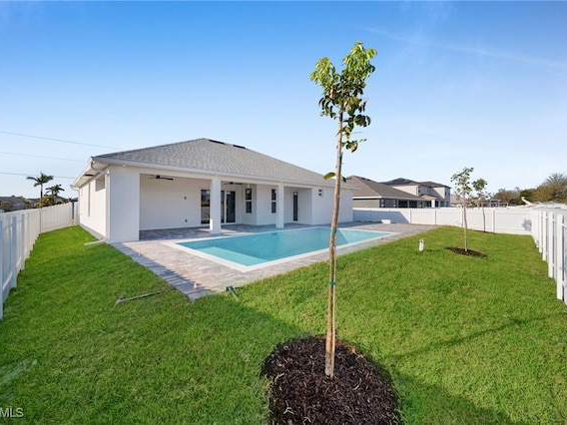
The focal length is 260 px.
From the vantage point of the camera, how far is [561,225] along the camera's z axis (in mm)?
5717

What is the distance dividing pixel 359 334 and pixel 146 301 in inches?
148

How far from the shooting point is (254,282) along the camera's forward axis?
5.43m

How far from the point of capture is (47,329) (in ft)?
13.0

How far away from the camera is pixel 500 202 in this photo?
49607 mm

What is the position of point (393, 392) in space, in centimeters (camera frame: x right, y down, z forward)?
(119, 196, 284)

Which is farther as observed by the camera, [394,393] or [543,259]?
[543,259]

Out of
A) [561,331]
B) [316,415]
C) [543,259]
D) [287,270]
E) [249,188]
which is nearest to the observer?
[316,415]

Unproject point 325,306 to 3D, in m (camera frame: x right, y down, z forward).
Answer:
(0.75, 1.69, 4.63)

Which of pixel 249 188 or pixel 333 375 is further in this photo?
pixel 249 188

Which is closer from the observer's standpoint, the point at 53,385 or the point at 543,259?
the point at 53,385

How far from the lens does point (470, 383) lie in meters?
2.95

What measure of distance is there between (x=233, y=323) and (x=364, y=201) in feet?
103

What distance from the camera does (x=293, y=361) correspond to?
316 cm

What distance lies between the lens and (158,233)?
42.8 feet

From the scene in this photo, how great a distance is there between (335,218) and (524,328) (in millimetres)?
3868

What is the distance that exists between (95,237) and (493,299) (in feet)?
48.0

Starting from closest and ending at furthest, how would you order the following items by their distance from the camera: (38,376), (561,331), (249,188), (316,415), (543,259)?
(316,415), (38,376), (561,331), (543,259), (249,188)

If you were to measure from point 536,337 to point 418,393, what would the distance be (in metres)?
2.45

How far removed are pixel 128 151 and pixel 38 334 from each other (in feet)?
32.1

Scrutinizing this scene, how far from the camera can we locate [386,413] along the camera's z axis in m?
2.56

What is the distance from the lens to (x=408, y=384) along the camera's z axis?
2.96m

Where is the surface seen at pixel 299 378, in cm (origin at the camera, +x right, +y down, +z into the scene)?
(18, 186, 289)
